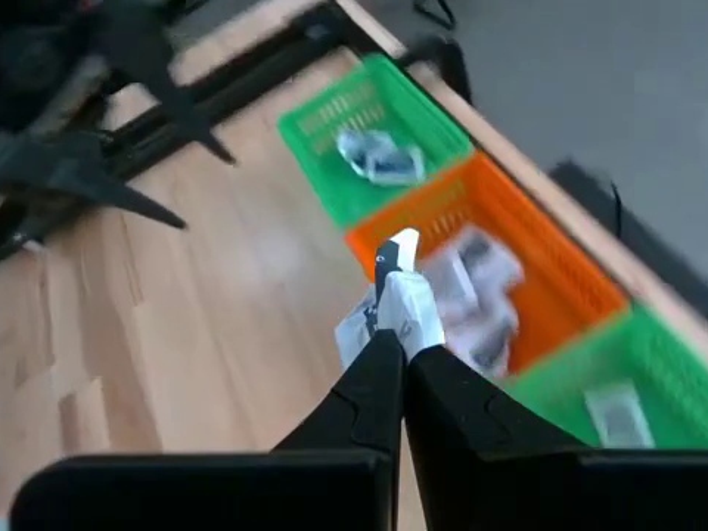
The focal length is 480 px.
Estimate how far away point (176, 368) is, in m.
0.39
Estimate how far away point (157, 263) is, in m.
0.46
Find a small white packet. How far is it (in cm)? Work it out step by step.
Position in the image: (614, 407)
Opposite edges: (595, 427), (642, 412)
Size in pixels = sqrt((642 - 595)^2 + (427 - 412)^2) = 49 px
Real size: about 2.7 cm
Depth = focal length * real size / size in pixels = 480 * 2.7 / 49 = 26.4 cm
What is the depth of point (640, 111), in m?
1.38
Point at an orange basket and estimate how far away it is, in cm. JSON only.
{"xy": [565, 297], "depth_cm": 30.5}
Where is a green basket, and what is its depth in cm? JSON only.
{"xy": [372, 101], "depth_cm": 44.1}
